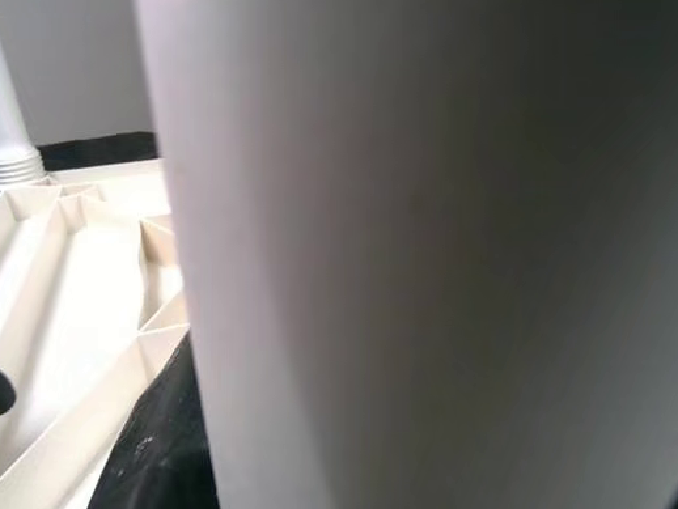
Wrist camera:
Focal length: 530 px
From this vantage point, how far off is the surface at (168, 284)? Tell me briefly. Somewhere near 36.7 centimetres.
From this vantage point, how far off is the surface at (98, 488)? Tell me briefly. Somewhere near 6.2 centimetres.
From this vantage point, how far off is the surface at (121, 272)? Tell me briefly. Somewhere near 38.0 centimetres.
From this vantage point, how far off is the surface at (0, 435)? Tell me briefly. Somewhere near 24.4 centimetres.
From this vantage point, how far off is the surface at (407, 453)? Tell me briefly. Somewhere near 5.5 centimetres.
